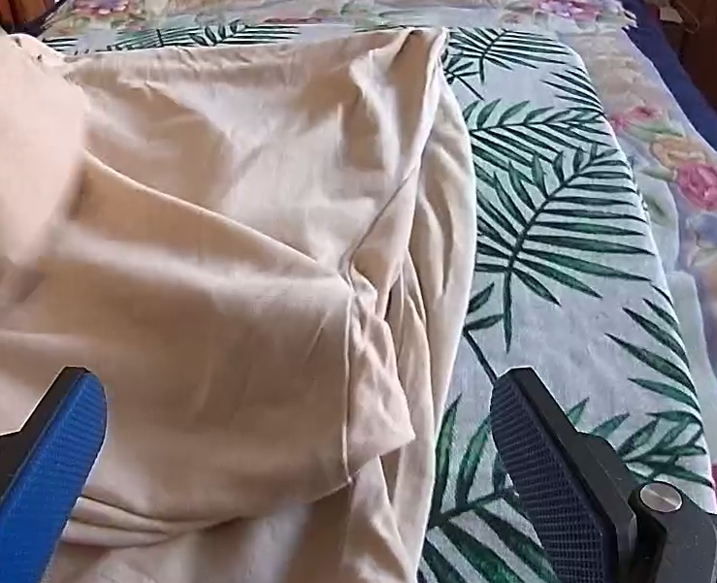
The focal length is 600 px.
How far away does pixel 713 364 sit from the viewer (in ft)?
1.913

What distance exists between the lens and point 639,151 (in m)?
0.887

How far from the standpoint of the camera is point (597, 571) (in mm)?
74

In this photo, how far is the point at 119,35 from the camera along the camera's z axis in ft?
4.174

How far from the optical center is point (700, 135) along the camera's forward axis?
0.928m

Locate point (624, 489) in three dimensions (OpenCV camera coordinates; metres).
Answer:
(0.040, 0.030, 0.081)

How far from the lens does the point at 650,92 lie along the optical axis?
1037mm

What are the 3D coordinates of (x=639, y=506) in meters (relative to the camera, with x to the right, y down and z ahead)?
(0.040, 0.032, 0.076)

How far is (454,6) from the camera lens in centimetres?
131.3

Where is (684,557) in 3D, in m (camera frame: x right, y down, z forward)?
(0.043, 0.036, 0.065)

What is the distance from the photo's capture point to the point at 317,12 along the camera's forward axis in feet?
4.296

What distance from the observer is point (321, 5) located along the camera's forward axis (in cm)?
133.5
